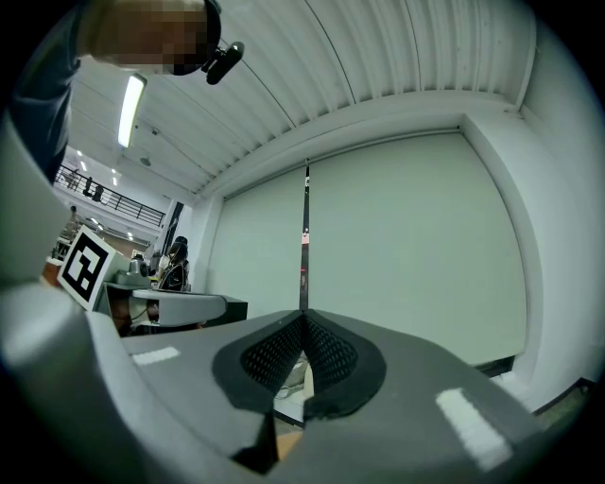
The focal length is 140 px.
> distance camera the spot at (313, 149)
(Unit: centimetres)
It's roughly 138.4 cm from the lens.
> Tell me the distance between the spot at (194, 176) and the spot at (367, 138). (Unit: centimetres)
It comes to 284.4 cm.
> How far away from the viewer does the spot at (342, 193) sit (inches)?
The camera is 48.1 in from the spot at (342, 193).
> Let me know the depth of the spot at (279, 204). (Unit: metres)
About 1.566 m.
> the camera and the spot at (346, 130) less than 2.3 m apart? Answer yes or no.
yes
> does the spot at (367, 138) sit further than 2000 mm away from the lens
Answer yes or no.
no
